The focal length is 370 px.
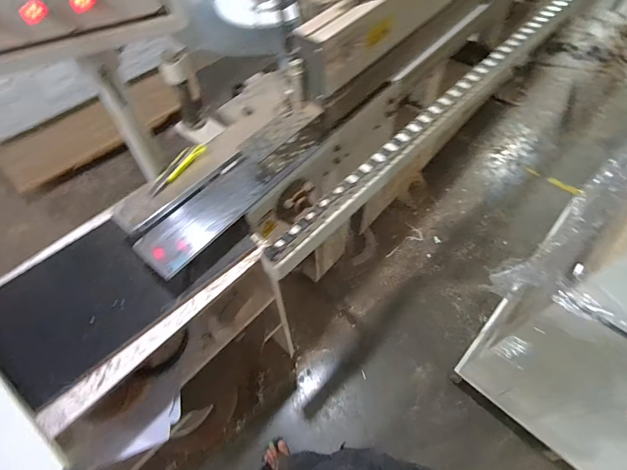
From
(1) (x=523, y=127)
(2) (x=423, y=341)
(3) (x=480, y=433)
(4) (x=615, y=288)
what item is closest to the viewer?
(4) (x=615, y=288)

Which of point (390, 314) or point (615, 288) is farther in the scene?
point (390, 314)

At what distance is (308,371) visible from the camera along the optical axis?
5.022ft

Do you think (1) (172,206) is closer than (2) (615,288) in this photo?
No

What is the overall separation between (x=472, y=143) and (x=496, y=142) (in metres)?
0.140

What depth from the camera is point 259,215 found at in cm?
94.2

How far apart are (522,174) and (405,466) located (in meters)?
1.914

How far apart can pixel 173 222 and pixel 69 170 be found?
169.7 cm

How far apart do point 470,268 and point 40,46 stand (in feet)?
5.610

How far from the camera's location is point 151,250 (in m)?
0.806

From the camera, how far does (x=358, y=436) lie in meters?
1.376

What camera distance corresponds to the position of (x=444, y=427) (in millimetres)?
1379

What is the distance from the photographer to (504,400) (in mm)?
1260

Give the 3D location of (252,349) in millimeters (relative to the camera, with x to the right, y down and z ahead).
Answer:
(-251, 469, 1509)

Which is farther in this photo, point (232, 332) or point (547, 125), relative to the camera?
point (547, 125)

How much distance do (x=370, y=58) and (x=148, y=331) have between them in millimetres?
847

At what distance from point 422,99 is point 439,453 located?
4.368 ft

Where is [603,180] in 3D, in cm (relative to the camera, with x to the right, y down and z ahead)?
(79.3, -14.8, 101.0)

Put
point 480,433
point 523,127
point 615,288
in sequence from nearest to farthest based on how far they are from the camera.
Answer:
1. point 615,288
2. point 480,433
3. point 523,127

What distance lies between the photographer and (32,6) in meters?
0.610

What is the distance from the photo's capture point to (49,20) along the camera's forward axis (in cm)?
64.8

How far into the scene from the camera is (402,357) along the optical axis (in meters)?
1.531

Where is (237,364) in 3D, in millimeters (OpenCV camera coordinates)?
(-306, 519, 1480)
